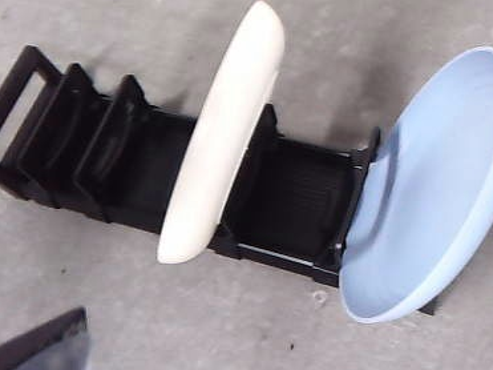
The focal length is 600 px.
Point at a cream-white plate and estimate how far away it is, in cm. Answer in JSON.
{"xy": [225, 132], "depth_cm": 34.6}
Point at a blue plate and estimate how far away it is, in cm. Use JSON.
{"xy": [433, 186], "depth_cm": 43.3}
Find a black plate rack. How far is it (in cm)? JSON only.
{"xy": [96, 147], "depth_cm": 50.9}
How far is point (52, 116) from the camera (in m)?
0.53
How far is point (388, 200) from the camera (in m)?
0.49
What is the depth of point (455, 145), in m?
0.42
